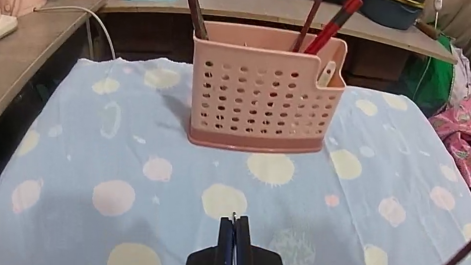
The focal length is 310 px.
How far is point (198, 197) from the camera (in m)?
0.332
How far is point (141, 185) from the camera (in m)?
0.330
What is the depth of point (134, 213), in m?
0.304
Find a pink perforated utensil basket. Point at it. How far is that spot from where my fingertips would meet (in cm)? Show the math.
Where the fingertips would meet: pixel (234, 225), depth ≈ 13.1 cm
Pink perforated utensil basket: pixel (257, 96), depth ≈ 34.5 cm
Ahead = object depth − fingertip depth = 34.5 − 13.1 = 21.4 cm
Right of the fingertips ≈ 2.7 cm
Down from the fingertips ≈ -9.2 cm
Total distance = √(ahead² + right² + down²) = √(21.4² + 2.7² + (-9.2)²) = 23.4 cm
